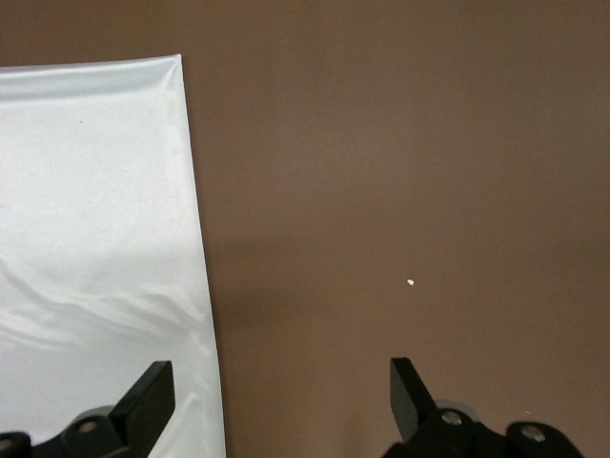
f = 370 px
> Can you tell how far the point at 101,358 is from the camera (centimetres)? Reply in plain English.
Looks like 54.5 cm.
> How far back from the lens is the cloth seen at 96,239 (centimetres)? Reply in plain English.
Depth: 52.8 cm.
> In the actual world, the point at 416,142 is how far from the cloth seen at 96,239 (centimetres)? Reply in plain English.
About 48.2 cm, straight-line.
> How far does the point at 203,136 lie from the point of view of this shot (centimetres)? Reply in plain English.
About 52.0 cm.
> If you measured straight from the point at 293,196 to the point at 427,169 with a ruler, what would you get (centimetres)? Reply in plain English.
It's about 20.0 cm.
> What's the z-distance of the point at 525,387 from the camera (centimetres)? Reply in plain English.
57.9 cm from the camera.
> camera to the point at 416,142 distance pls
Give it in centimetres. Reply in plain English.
53.4 cm.
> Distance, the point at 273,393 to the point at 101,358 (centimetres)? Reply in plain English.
Looks like 26.2 cm.
